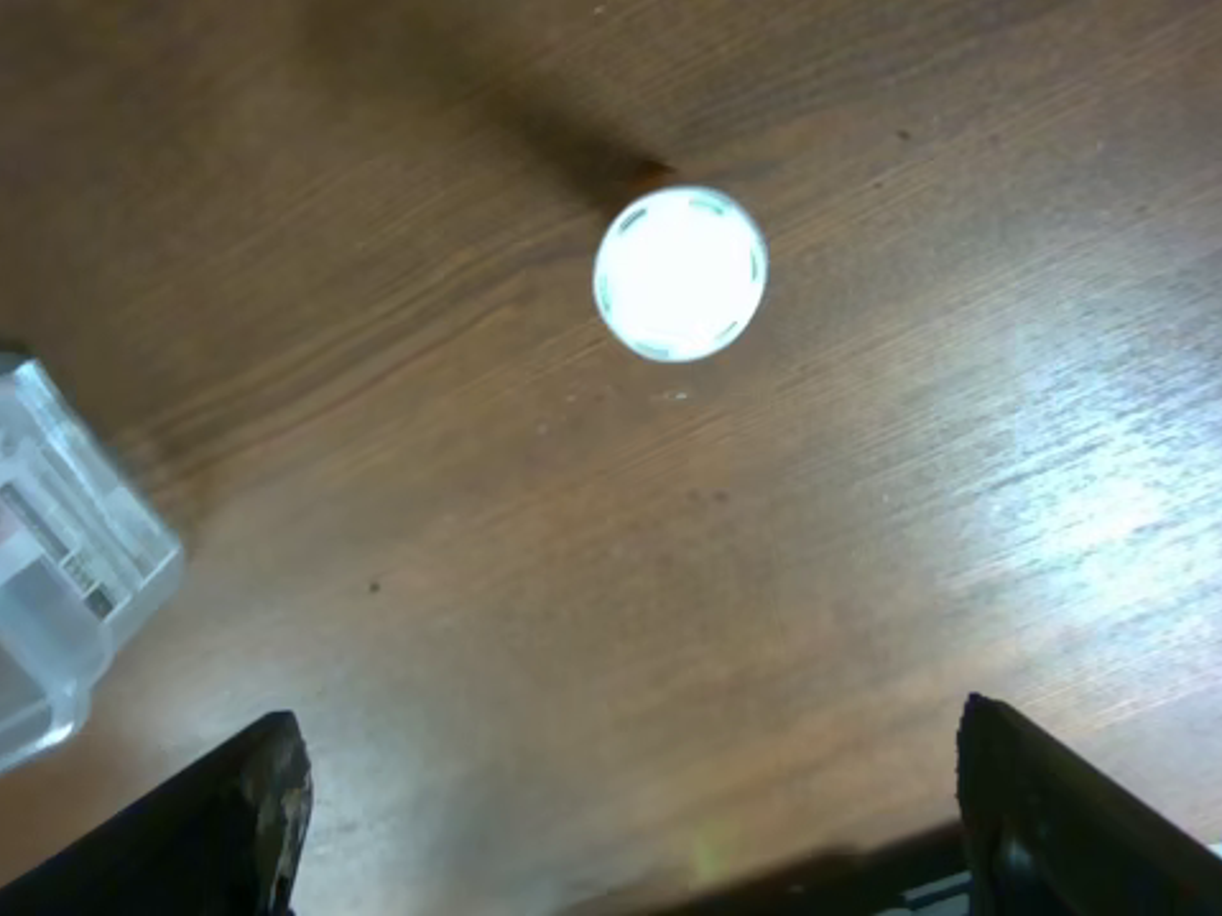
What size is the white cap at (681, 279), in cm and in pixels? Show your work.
Physical span ≈ 3.4 cm
Endpoints: (681, 187), (681, 361)
Span in pixels = 361 - 187 = 174 px
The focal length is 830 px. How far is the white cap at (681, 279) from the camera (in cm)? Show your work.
Depth = focal length * physical span / span in pixels = 830 * 3.4 / 174 = 16.2 cm
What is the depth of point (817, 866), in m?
0.407
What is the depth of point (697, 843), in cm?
40.4
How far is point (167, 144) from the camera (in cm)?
29.0
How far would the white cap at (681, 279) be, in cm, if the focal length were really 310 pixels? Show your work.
Depth = focal length * physical span / span in pixels = 310 * 3.4 / 174 = 6.1 cm
